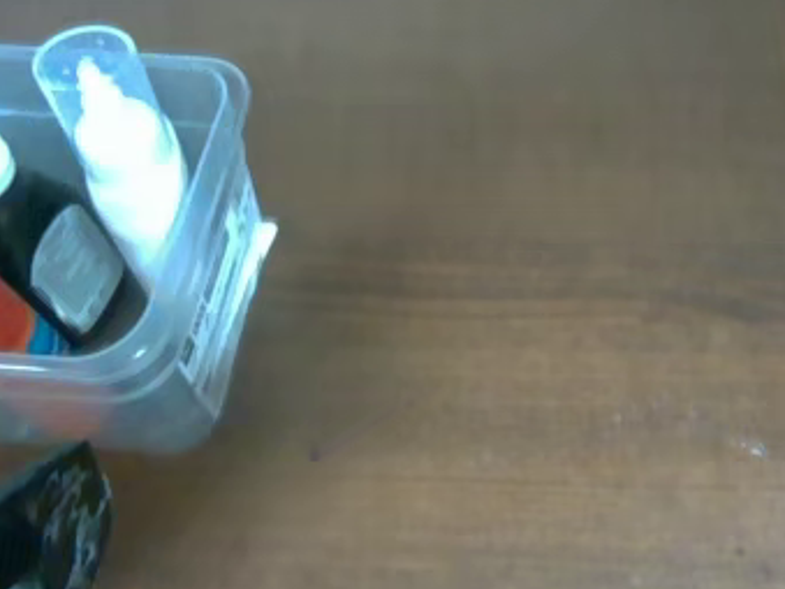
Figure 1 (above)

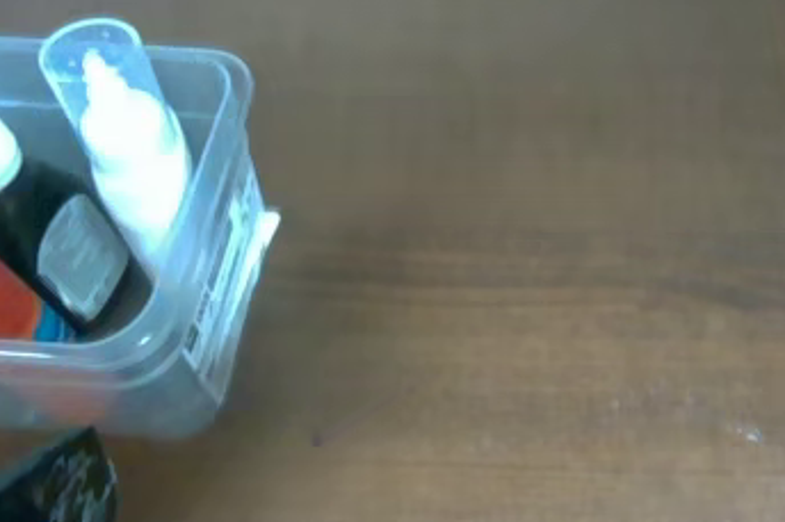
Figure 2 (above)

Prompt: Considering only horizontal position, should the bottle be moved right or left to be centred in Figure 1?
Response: right

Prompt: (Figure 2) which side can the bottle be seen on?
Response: left

